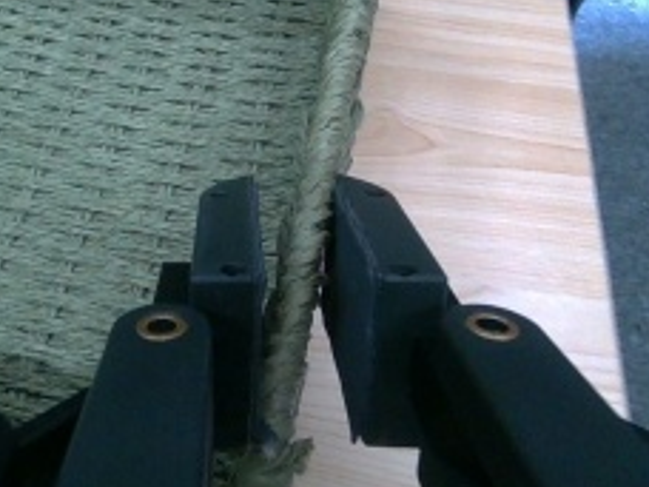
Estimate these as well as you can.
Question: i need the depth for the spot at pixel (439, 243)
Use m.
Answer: 0.234 meters, roughly.

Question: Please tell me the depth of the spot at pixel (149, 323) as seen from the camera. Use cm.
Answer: I'd estimate 7.6 centimeters.

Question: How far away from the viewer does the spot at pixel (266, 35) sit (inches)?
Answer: That's 11.0 inches.

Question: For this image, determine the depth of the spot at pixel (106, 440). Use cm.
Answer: The depth is 5.7 centimeters.

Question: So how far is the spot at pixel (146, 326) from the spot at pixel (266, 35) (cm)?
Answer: About 23.0 centimeters apart.

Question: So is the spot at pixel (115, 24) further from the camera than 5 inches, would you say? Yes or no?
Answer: yes

